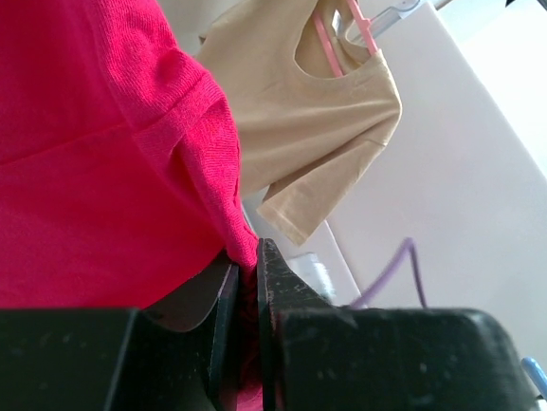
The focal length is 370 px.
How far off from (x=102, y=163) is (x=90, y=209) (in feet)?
0.066

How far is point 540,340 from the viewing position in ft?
2.126

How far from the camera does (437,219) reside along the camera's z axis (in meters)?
0.704

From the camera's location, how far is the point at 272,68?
0.618 m

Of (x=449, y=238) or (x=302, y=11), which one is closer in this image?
(x=302, y=11)

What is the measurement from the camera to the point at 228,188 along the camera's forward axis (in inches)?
4.54

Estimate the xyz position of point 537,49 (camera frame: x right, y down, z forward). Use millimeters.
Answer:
(1142, -674, 1614)

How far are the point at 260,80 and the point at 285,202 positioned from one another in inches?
8.93

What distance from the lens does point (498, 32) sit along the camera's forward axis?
1.669 metres

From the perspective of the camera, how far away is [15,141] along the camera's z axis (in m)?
0.144

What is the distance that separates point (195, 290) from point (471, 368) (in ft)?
0.227

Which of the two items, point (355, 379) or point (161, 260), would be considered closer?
point (355, 379)

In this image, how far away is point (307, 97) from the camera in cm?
58.2

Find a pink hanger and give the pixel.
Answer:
(361,25)

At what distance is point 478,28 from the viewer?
168.8cm

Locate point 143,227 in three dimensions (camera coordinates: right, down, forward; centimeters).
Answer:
(-5.2, 0.9, 14.9)

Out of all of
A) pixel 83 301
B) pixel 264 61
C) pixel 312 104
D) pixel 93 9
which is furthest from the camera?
pixel 264 61

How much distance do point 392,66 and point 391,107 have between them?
24.8 cm
